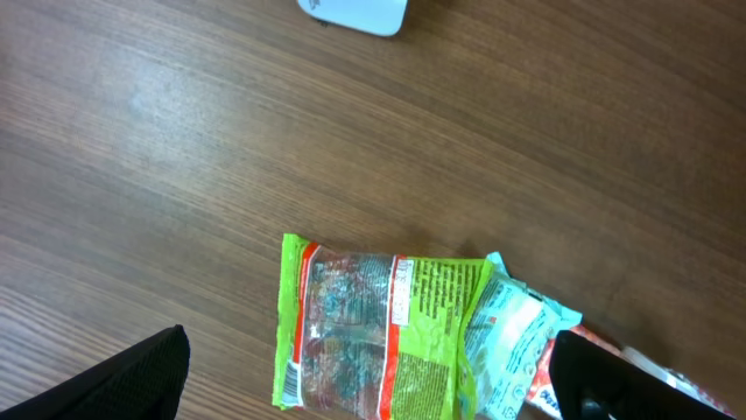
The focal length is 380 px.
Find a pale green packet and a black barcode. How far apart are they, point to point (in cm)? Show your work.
Pale green packet: pixel (377, 309), depth ≈ 27.1 cm
Black barcode: pixel (291, 391), depth ≈ 28.2 cm
Gap in the image plane ≈ 9.0 cm
Depth gap = 28.2 - 27.1 = 1.1 cm
Total distance = sqrt(gap in the image plane^2 + depth gap^2) = sqrt(9.0^2 + 1.1^2) = 9.1 cm
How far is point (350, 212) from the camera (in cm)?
32.0
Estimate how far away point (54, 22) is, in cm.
32.1
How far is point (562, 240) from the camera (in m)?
0.32
